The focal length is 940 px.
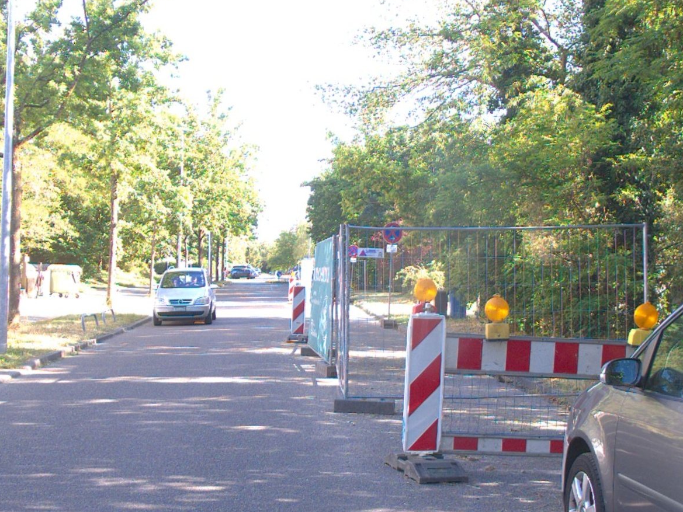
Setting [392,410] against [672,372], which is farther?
[392,410]

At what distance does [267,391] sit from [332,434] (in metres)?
3.11

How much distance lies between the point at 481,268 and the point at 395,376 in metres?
7.85

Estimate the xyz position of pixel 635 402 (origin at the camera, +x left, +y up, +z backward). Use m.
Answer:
(-1.38, -0.65, -4.45)

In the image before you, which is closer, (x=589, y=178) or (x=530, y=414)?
(x=530, y=414)

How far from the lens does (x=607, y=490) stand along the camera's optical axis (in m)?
4.82

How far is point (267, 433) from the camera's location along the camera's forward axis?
887 centimetres

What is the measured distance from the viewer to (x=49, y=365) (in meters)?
15.5

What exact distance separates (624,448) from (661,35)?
266 inches

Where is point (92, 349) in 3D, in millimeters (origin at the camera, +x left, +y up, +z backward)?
(4908, -1765, -18407)

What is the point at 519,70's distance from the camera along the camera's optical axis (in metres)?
20.9

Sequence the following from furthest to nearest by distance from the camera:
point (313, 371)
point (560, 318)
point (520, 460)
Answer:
point (560, 318) → point (313, 371) → point (520, 460)

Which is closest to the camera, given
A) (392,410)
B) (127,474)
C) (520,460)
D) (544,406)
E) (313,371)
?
(127,474)

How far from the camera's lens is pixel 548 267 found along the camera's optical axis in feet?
50.8

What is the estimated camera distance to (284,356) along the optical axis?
16868 mm

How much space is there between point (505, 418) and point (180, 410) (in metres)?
3.53

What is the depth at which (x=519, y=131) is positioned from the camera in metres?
18.5

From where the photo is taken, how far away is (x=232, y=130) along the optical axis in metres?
76.6

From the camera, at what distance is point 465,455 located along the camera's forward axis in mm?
7828

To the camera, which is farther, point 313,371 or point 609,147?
point 609,147

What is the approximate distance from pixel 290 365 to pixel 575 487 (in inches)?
408

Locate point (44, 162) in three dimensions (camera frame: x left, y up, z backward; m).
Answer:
(14.32, 4.29, -45.11)

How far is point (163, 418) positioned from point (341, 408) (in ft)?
6.43
